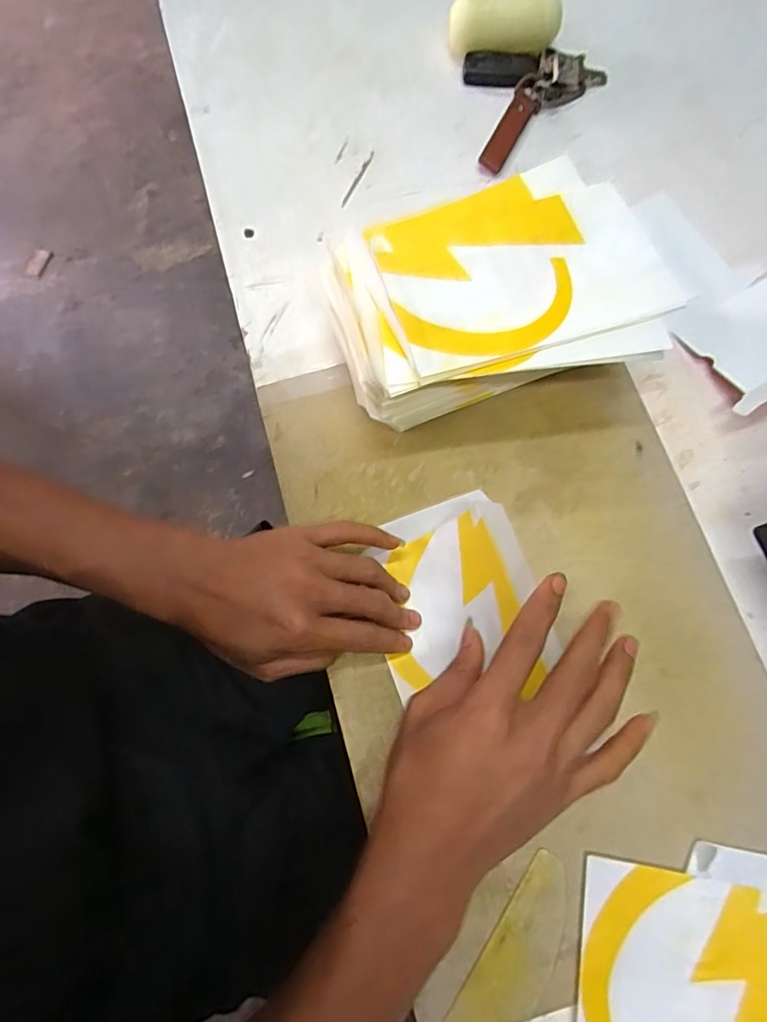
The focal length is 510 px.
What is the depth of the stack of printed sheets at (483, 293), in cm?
36.5
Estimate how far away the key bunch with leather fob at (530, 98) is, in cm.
44.0
